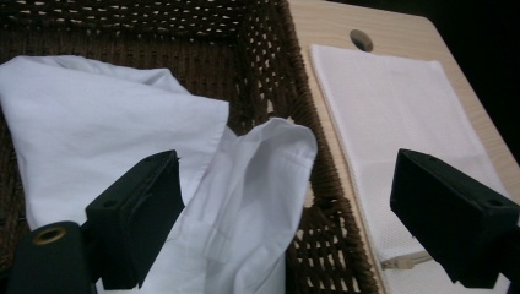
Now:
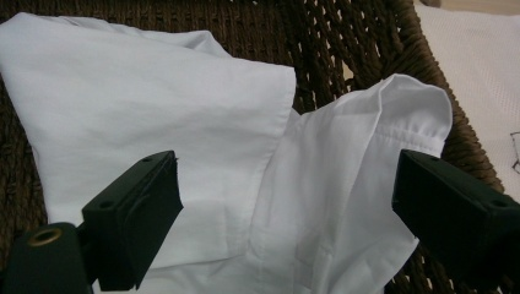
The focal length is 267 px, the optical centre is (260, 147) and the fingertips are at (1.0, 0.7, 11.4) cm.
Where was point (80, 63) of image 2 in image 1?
[62, 95]
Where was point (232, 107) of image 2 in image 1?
[177, 131]
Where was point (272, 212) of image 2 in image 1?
[204, 210]
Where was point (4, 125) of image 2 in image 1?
out of view
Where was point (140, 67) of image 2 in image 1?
[108, 100]
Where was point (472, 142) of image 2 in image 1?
[329, 163]
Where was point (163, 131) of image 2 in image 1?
[123, 147]
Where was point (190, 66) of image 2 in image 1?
[147, 100]
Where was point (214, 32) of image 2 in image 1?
[174, 67]
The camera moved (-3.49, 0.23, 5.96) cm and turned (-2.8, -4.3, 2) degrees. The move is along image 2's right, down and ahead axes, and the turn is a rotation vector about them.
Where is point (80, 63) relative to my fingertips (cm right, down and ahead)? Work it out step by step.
Same point in image 1: (62, 95)
Lens distortion: small
With the camera's turn undone = (62, 95) rotated by (2.8, 4.3, -2) degrees = (88, 91)
Parallax in y = 91 − 63 = 28 px
Pixels from centre = 91 − 147 = -56 px
Depth = (focal length × move down − pixels from centre × move ahead) / parallax = (267 × 0.23 − (-56) × 5.96) / 28 = (61.41 − (-333.76)) / 28 = 395.17 / 28 = 14.1 cm
Right of the camera = (x − centre x) × depth / focal length = (80 − 260) × 14.1 / 267 = -9.5 cm
Down from the camera = (y − centre y) × depth / focal length = (63 − 147) × 14.1 / 267 = -4.4 cm
From the fingertips = (right, down, depth) − fingertips = (-9.5, -4.4, 14.1) − (1.0, 0.7, 11.4) = (-10.5, -5.1, 2.7) cm
Between the fingers? no
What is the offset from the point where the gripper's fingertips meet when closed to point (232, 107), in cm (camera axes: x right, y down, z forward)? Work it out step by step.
Same point in image 1: (177, 131)
Lens distortion: small
With the camera's turn undone = (177, 131) rotated by (2.8, 4.3, -2) degrees = (198, 121)
Parallax in x = 198 − 232 = -34 px
Pixels from centre = 198 − 260 = -62 px
Depth = (focal length × move right − pixels from centre × move ahead) / parallax = (267 × (-3.49) − (-62) × 5.96) / (-34) = (-931.83 − (-369.52)) / (-34) = -562.31 / (-34) = 16.5 cm
Right of the camera = (x − centre x) × depth / focal length = (232 − 260) × 16.5 / 267 = -1.7 cm
Down from the camera = (y − centre y) × depth / focal length = (107 − 147) × 16.5 / 267 = -2.5 cm
From the fingertips = (right, down, depth) − fingertips = (-1.7, -2.5, 16.5) − (1.0, 0.7, 11.4) = (-2.7, -3.2, 5.1) cm
Between the fingers? no
